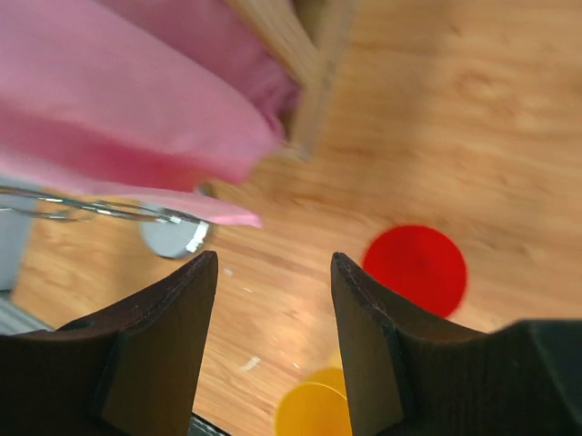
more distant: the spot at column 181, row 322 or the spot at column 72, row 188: The spot at column 72, row 188.
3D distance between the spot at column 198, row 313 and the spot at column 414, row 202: 38 cm.
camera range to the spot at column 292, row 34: 38 cm.
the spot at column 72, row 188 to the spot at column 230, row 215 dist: 15 cm.
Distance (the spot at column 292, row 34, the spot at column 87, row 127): 25 cm.
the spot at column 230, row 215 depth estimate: 33 cm.
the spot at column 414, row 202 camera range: 44 cm.
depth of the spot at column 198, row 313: 12 cm.
